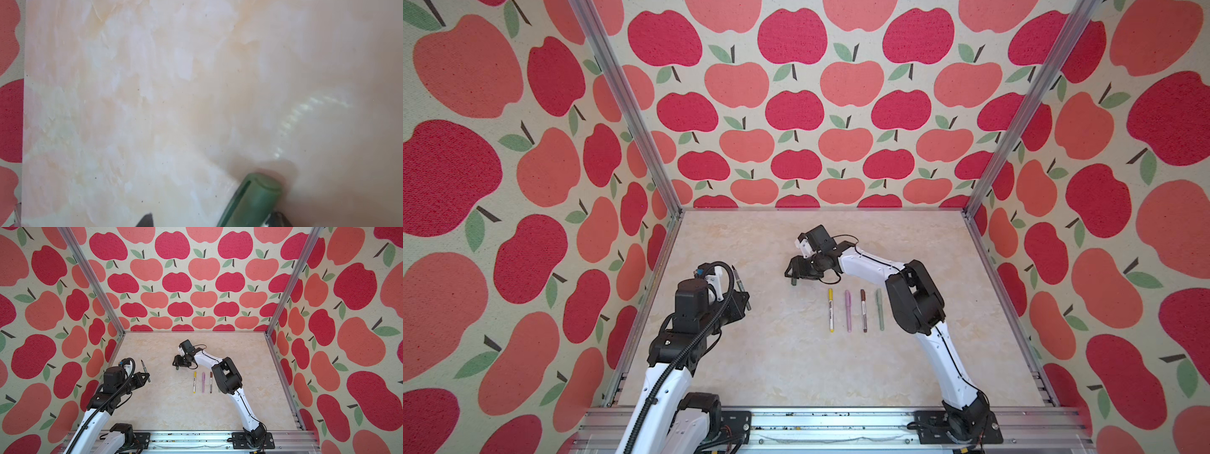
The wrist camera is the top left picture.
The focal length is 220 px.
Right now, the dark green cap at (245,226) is 0.7 inches from the gripper tips.
